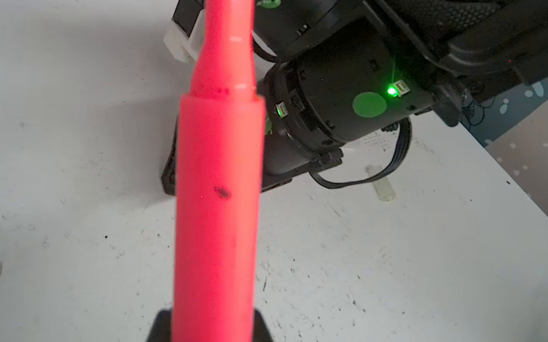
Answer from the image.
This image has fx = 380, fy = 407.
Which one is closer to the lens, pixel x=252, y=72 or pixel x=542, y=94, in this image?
pixel x=252, y=72

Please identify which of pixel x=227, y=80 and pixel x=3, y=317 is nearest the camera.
pixel x=227, y=80

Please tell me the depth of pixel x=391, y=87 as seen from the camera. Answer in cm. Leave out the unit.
18.4

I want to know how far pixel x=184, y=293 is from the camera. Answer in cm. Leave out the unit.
6.6

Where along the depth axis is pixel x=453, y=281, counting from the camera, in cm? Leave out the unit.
45.5

